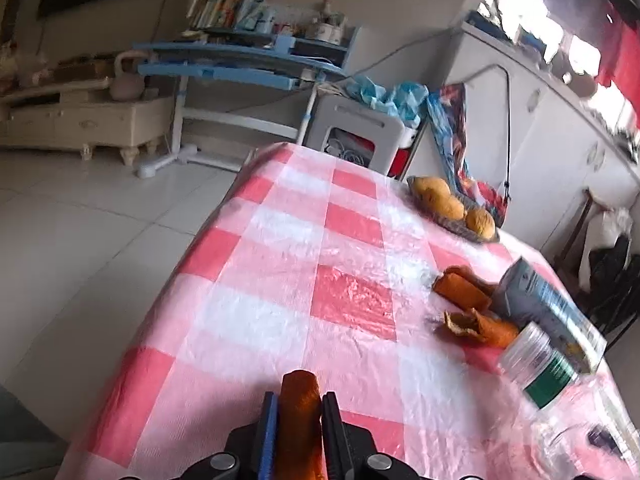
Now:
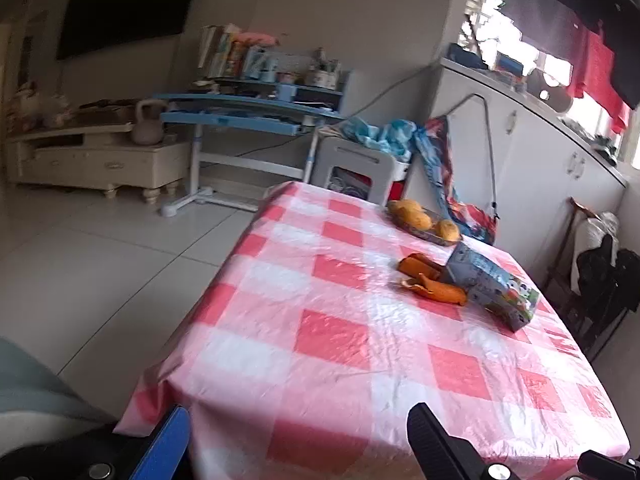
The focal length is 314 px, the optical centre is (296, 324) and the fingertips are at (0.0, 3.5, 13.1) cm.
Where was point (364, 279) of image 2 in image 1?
[389, 311]
